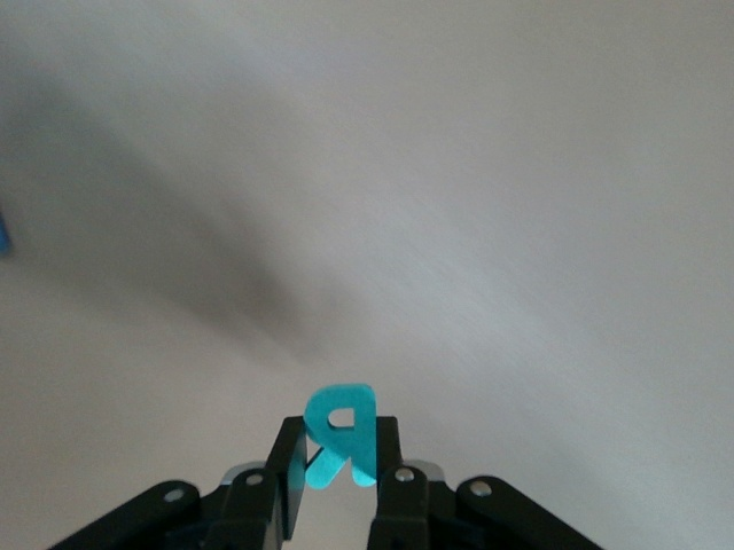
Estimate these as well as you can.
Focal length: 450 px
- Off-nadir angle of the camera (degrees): 13°
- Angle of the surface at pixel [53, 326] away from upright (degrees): 90°
